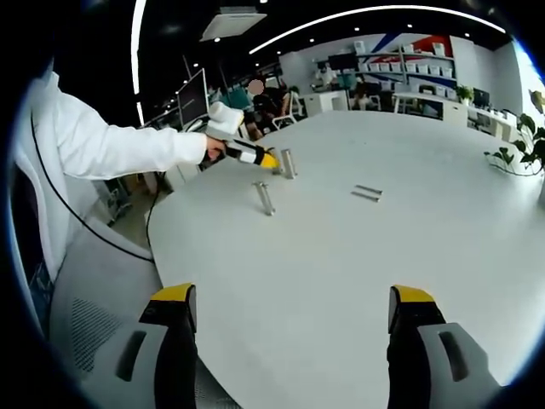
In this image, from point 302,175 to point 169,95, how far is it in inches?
192.41

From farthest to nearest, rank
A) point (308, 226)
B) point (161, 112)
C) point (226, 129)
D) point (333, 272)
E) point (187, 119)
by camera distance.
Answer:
point (161, 112) > point (187, 119) > point (226, 129) > point (308, 226) > point (333, 272)

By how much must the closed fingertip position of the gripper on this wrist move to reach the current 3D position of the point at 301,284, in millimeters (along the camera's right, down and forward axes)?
(16, 23, 66)

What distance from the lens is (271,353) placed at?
0.435ft

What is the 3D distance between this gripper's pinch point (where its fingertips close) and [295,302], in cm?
6.3

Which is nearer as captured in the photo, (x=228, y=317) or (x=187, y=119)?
(x=228, y=317)

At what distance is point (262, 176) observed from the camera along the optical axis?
43.8 cm

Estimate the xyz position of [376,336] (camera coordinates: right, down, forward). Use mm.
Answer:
(86, 118, 119)

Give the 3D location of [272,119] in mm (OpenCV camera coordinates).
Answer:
(-145, -1149, 2139)

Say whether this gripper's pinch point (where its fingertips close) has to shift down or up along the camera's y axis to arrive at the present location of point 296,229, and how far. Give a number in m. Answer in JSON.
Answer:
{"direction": "up", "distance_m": 0.031}

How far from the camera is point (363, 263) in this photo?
189 millimetres

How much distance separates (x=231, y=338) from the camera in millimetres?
151

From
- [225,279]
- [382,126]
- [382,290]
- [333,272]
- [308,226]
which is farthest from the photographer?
[382,126]

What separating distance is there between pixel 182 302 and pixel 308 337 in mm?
131

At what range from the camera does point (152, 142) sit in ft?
0.824

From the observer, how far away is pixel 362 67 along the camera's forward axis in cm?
354.7

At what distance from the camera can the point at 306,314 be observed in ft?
0.525

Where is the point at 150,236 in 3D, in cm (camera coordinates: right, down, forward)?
(-33.2, 6.9, 35.8)

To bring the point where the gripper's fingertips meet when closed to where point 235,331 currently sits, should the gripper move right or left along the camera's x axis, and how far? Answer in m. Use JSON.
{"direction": "left", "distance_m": 0.056}

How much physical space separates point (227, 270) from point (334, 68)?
15.105ft

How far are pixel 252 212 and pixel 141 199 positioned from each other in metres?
4.175

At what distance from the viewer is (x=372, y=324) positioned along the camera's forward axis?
0.131m

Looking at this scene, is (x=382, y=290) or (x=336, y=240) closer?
(x=382, y=290)

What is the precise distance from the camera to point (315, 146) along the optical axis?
20.89 inches

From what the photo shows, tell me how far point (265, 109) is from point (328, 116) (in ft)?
4.841

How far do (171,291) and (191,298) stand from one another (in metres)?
0.011

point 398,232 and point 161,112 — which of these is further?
point 161,112
